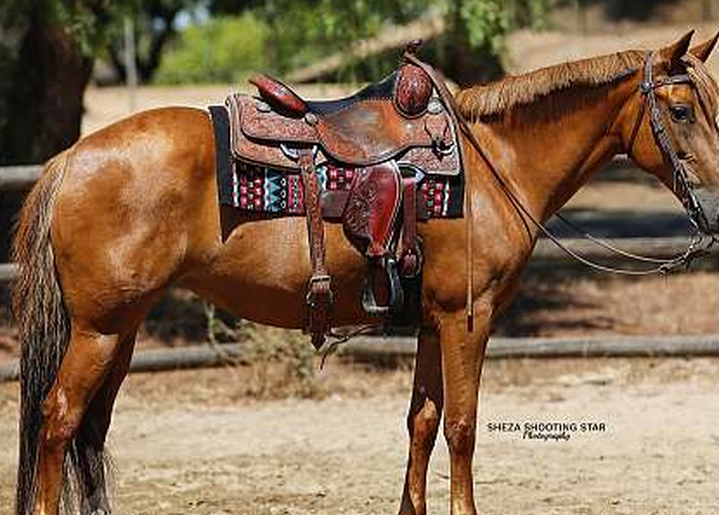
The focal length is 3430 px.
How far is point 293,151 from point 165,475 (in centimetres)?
449

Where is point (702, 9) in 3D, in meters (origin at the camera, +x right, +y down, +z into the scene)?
(7.10, -5.13, 71.08)

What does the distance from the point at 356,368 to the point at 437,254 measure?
9.48 metres

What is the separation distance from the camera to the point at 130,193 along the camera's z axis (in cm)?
1223

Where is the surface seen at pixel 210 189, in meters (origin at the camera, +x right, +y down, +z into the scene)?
(-0.54, -0.25, 12.49)

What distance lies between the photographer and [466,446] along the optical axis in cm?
1296

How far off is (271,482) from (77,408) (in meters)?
4.14

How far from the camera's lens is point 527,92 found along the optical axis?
43.4ft

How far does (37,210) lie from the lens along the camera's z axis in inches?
492

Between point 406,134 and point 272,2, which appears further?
point 272,2

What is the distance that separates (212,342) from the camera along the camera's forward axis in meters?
21.2

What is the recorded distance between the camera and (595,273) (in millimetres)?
29140

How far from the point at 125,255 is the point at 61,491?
1.00 meters

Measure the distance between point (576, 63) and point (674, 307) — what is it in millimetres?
13216

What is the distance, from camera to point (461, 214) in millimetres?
12790

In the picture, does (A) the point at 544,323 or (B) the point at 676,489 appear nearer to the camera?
(B) the point at 676,489

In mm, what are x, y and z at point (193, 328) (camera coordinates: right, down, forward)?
(-1193, 509, 24623)

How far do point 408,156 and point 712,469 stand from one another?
14.6ft

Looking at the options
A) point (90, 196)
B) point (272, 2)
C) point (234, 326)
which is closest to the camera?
point (90, 196)

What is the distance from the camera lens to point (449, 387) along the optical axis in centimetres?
1294

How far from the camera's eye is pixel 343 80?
2635cm

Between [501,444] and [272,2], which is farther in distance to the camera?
[272,2]

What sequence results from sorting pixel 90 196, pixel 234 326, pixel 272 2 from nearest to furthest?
pixel 90 196
pixel 234 326
pixel 272 2
